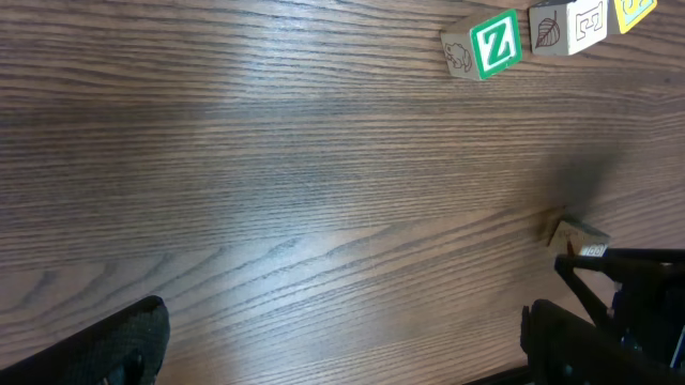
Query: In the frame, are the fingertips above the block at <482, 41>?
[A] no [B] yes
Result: [A] no
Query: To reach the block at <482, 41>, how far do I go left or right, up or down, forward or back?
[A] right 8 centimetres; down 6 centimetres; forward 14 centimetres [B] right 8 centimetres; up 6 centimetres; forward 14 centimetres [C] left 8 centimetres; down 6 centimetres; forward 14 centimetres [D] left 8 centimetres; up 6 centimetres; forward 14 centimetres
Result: [B] right 8 centimetres; up 6 centimetres; forward 14 centimetres
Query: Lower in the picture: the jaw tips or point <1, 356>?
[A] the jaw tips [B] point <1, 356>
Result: [B] point <1, 356>
